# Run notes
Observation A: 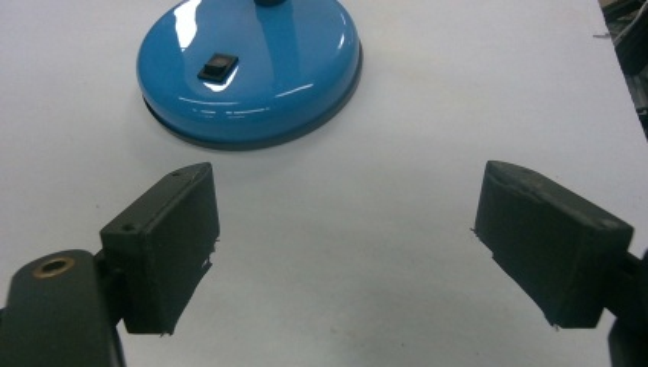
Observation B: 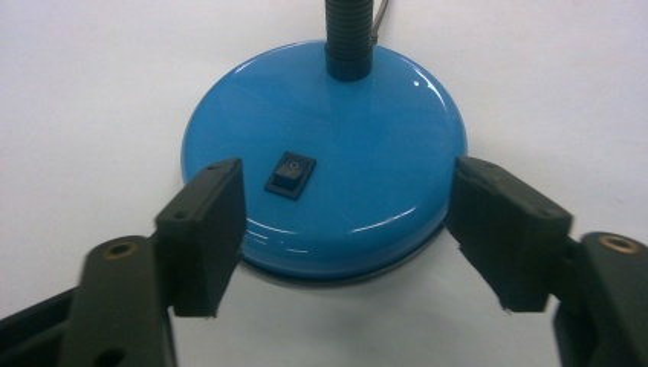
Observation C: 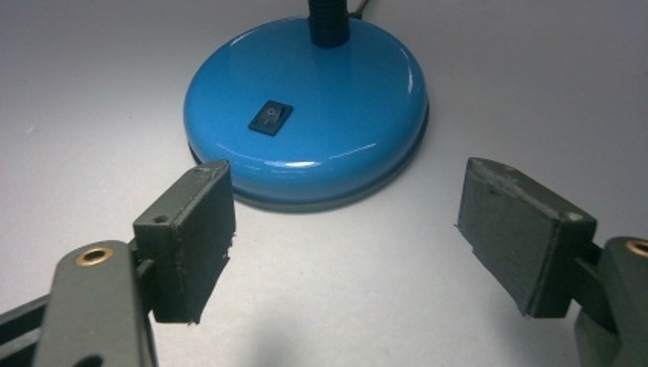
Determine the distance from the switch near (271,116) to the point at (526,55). Around 7.0 inches.
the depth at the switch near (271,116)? Around 6.7 inches.
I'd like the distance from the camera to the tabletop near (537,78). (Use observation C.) Around 8.2 inches.
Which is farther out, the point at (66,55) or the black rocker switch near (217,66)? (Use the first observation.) The point at (66,55).
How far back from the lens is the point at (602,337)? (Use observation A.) Around 5.0 inches.
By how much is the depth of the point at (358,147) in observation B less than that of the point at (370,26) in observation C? 2.3 inches.
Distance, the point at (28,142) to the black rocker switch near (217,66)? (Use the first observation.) Around 5.0 inches.
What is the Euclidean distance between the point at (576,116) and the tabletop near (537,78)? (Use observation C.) Around 1.4 inches.
